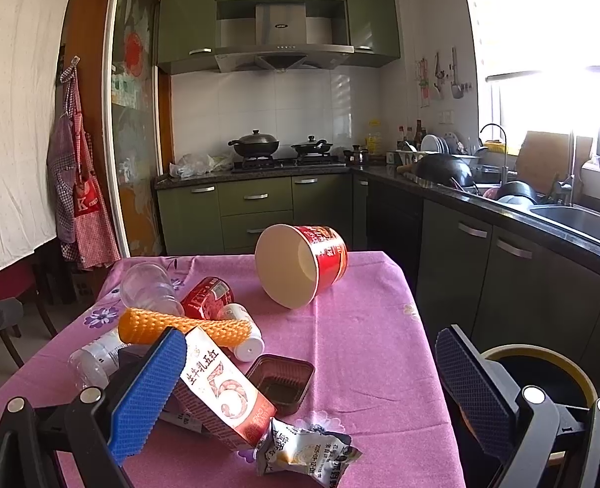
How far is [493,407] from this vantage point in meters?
0.06

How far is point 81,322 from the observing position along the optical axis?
435 millimetres

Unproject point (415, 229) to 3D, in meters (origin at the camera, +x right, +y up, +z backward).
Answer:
(0.469, 0.061, -1.186)

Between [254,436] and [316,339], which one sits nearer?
[254,436]

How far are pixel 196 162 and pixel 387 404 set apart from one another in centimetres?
206.1

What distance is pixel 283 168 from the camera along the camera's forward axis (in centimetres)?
190.7

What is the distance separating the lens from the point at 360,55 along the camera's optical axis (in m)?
1.89

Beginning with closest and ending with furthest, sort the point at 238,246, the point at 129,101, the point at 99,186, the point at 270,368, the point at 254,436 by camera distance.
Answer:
the point at 254,436, the point at 270,368, the point at 99,186, the point at 129,101, the point at 238,246

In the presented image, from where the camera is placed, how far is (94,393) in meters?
0.07

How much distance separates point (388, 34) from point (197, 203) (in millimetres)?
1821

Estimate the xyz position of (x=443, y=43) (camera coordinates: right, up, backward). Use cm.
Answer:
(88.3, 125.7, -145.3)

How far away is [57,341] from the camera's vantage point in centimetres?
37.7

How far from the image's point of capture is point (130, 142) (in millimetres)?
1424

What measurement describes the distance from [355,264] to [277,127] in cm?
192.5

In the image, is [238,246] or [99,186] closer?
[99,186]

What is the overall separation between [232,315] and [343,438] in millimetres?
225

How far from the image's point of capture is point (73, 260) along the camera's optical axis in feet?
4.07

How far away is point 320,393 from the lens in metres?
0.31

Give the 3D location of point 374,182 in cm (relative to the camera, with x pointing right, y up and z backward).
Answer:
(39.0, 32.4, -156.6)

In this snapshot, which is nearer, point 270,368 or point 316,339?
point 270,368

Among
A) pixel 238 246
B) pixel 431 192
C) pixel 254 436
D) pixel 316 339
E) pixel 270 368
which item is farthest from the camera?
pixel 238 246

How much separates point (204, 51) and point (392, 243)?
66.03 inches

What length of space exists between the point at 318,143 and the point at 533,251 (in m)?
1.58
